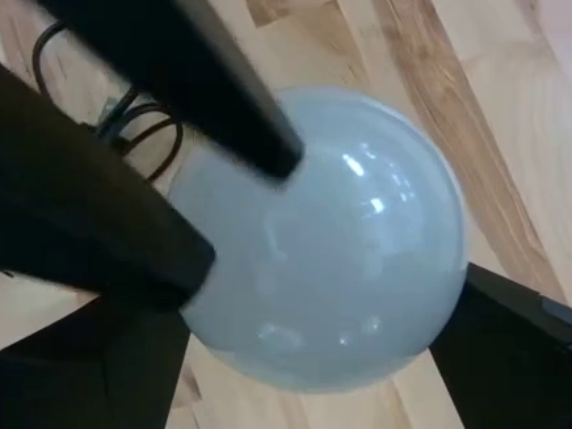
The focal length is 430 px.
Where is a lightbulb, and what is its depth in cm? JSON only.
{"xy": [322, 305], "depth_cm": 6.9}
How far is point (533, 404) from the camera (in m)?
0.065
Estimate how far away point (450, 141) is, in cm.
21.7
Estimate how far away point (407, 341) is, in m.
0.072
